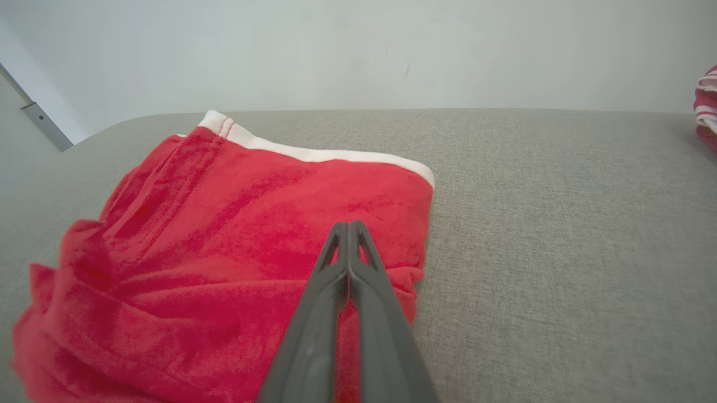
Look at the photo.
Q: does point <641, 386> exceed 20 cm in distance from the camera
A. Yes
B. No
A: B
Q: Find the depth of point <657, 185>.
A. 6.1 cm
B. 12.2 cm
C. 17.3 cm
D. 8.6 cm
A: C
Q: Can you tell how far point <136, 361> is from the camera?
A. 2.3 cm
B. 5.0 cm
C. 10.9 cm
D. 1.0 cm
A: C
